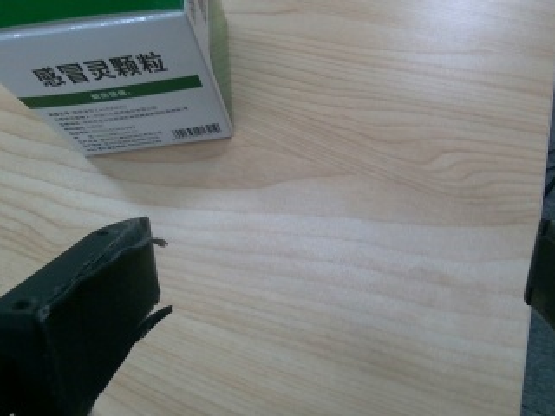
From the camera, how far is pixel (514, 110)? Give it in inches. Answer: About 7.2 inches
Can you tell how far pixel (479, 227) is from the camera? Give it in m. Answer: About 0.162 metres
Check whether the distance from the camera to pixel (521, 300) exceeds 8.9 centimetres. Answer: Yes
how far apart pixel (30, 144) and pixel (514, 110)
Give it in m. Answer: About 0.249 metres
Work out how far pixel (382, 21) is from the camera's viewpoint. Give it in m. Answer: About 0.213 metres
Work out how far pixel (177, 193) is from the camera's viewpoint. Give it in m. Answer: About 0.184 metres
